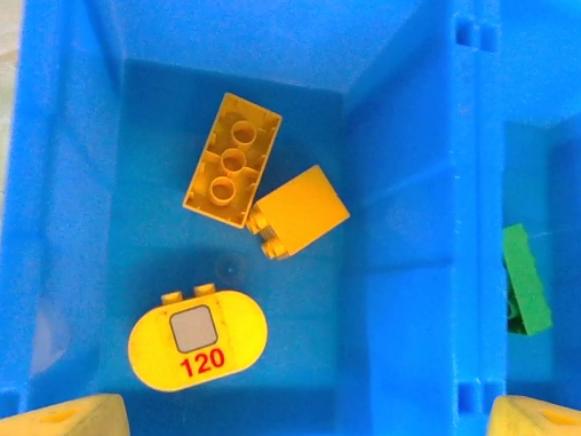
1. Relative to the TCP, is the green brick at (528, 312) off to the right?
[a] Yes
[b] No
a
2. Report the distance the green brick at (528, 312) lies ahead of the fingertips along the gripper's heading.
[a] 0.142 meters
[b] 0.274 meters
a
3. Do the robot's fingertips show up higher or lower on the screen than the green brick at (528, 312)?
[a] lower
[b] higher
a
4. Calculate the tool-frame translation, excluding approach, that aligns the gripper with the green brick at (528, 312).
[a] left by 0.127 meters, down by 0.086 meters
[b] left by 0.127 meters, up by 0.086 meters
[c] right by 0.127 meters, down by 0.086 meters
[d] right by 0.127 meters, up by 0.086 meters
c
